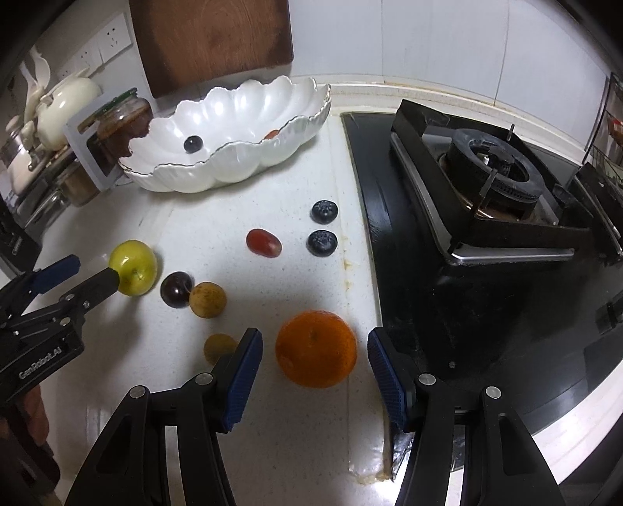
Is distance camera to pixel column 121, row 227 smaller than 500 millimetres?
A: Yes B: No
A
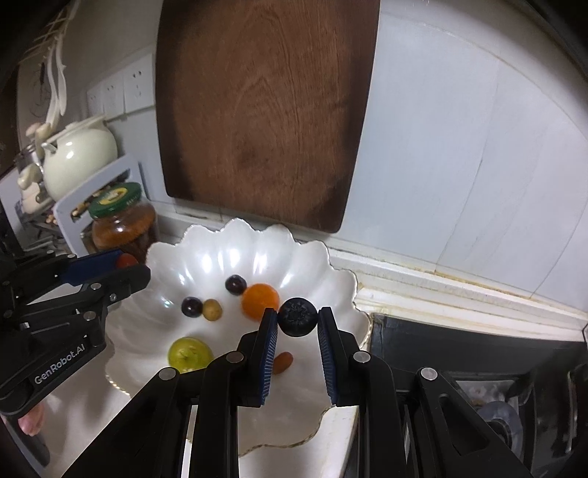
Is distance camera to pixel column 216, row 120 smaller than 300 millimetres?
A: Yes B: No
A
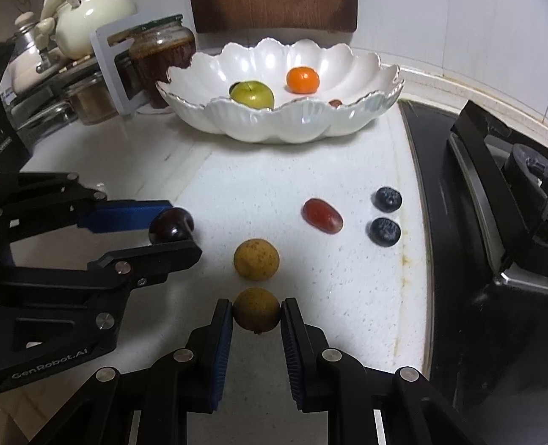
Is distance camera to pixel column 136, row 158 smaller than 550 millimetres?
A: Yes B: No
A
